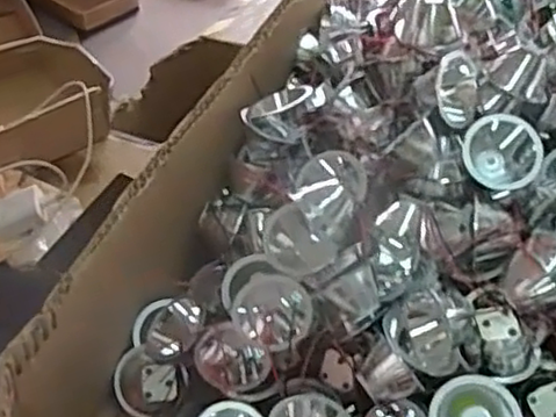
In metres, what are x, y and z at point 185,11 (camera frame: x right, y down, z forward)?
(-0.260, -0.548, 2.123)

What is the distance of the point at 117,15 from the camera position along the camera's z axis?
1.92m

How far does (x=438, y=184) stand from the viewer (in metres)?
0.46

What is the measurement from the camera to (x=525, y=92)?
1.533 feet

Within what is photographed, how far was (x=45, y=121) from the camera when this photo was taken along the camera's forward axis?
0.86 metres

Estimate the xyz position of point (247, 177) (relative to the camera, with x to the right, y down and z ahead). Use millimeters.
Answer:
(-20, -20, 499)

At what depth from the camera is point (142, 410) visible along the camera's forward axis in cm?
44.8

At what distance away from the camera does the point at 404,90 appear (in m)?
0.48

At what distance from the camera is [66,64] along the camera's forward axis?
988 mm

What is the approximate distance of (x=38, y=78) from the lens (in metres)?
0.99

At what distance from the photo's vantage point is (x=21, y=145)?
85.6 cm

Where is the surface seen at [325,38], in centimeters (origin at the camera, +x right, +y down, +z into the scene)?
(3.2, -11.8, 54.2)
